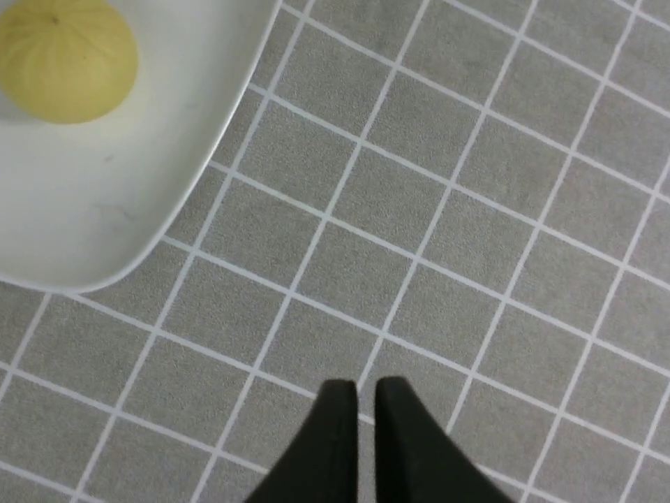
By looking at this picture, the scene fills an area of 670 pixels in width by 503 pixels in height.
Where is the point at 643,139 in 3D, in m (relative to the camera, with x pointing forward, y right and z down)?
(0.322, 0.156, -0.057)

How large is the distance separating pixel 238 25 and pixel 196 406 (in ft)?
0.57

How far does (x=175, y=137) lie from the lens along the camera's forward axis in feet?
0.93

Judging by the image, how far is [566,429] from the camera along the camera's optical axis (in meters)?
0.31

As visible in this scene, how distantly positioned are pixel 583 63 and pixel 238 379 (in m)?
0.23

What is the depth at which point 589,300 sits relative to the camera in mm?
315

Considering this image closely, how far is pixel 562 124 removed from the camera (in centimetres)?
31.7

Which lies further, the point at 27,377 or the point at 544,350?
the point at 544,350

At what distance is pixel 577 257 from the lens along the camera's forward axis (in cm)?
31.6

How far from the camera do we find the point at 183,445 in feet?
0.94

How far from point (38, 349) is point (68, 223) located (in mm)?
58

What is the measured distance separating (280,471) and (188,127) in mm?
226

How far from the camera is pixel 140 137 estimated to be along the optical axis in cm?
28.4

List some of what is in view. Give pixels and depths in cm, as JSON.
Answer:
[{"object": "grey tablecloth", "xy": [504, 244], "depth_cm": 31.1}]

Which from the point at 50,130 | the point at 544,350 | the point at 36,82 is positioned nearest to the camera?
the point at 36,82

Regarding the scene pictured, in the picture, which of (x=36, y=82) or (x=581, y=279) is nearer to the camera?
(x=36, y=82)

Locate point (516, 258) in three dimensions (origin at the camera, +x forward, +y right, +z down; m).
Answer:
(0.311, 0.089, 0.004)

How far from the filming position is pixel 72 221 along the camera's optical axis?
0.28 metres
